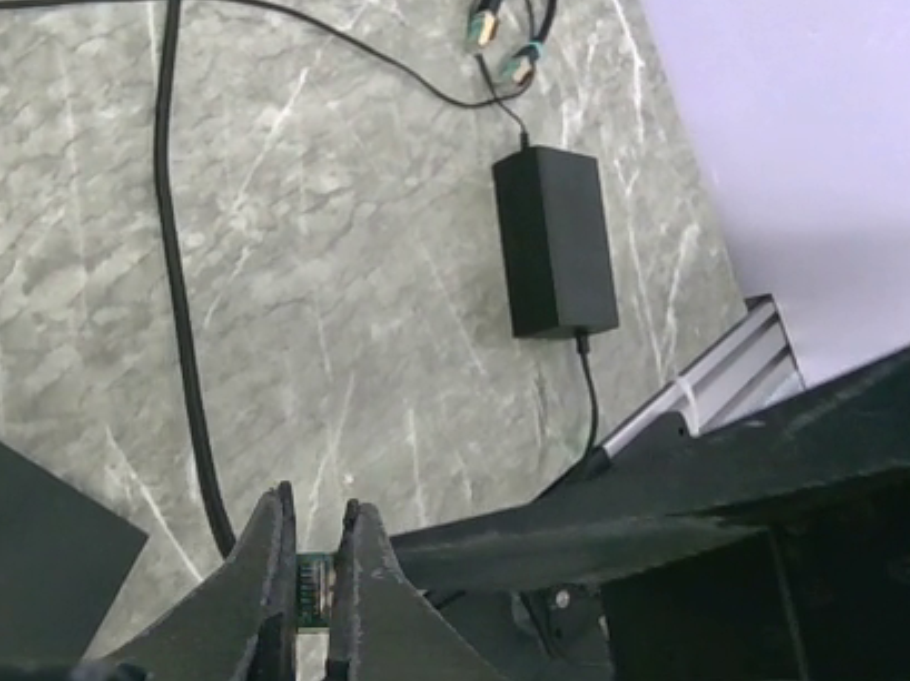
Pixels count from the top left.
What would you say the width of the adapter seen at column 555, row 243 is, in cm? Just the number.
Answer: 6.2
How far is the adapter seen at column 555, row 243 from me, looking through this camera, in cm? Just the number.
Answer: 48.7
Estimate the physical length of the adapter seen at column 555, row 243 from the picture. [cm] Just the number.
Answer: 10.8
